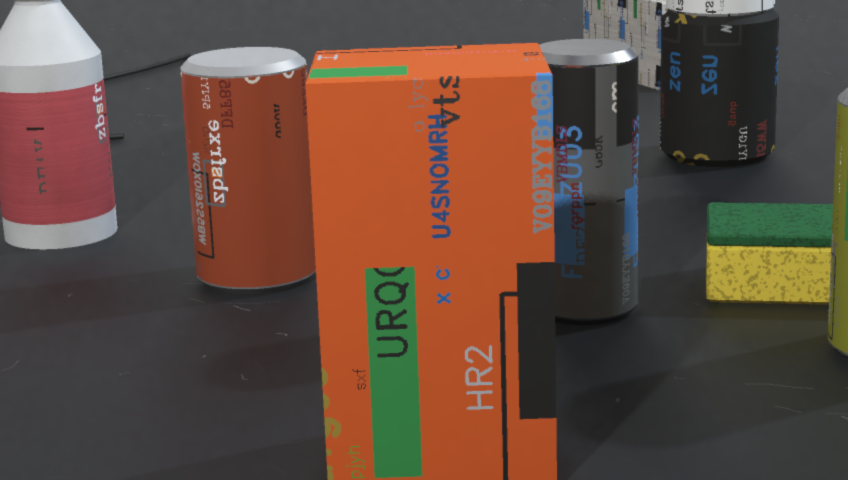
(1) Let me know the depth of the can at <249, 168>.
A: 18.1 in
B: 32.7 in
Solution: B
(2) How far is the box at <435, 261> from me, looking through this camera?
A: 23.1 in
B: 42.8 in
Solution: A
(3) In terms of depth, which comes first from the camera: pixel <692, 141> or pixel <109, 370>?
A: pixel <109, 370>
B: pixel <692, 141>
Solution: A
(4) how far is pixel <109, 370> from the box at <435, 261> in real life
A: 14.1 in
B: 9.1 in
Solution: B
(5) Pixel <653, 70> is it farther from camera than pixel <313, 63>?
A: Yes
B: No
Solution: A
